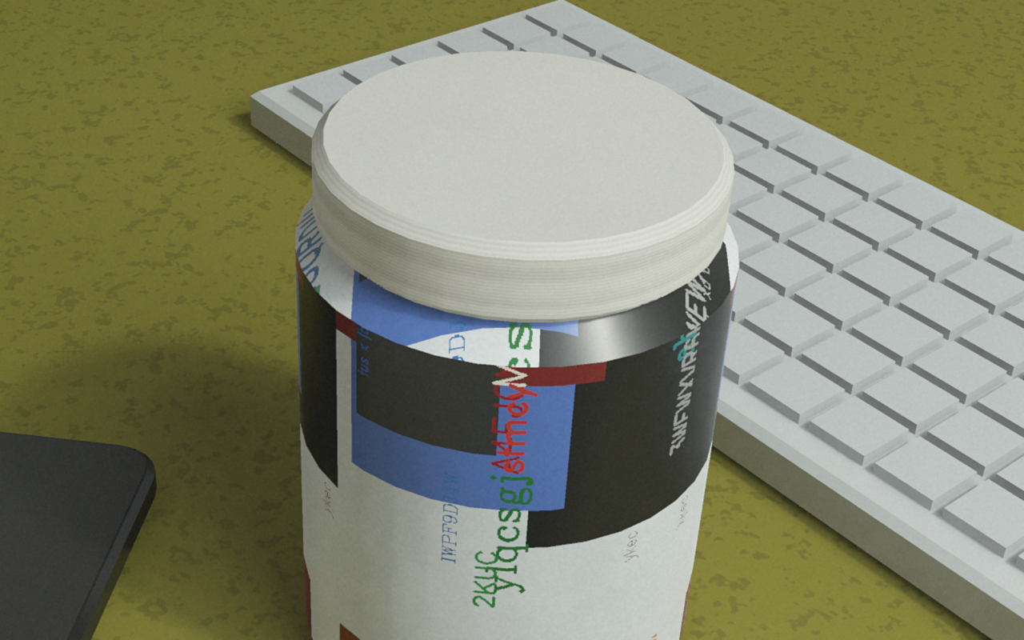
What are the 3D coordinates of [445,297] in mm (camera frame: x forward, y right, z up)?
(257, -10, 4)

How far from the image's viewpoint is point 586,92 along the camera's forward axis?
0.965 ft

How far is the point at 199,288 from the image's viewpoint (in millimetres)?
438

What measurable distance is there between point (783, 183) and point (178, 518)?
0.20m

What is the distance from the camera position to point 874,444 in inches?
14.54

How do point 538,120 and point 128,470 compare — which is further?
point 128,470

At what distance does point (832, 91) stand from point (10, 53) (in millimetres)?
278

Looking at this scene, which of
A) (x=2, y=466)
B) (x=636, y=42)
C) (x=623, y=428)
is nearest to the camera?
(x=623, y=428)

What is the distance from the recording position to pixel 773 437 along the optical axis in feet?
1.23

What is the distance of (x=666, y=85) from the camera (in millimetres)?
516

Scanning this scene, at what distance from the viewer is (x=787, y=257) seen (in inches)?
17.09

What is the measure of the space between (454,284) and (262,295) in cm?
19.1

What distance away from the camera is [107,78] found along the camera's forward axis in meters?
0.54

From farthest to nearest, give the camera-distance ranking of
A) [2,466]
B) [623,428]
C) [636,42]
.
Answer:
[636,42], [2,466], [623,428]

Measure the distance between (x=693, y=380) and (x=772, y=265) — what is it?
0.16m

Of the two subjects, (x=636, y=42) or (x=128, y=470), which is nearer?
(x=128, y=470)

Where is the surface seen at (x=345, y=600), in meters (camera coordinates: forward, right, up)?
(0.304, -0.031, -0.052)

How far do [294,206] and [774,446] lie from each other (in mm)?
171

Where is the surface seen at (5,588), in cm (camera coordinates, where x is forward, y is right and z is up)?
(33.0, -10.2, -5.4)

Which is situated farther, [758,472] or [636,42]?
[636,42]

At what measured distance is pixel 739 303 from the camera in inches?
16.31

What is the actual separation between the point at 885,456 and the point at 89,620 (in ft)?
0.58

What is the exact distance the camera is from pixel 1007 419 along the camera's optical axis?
1.246 feet
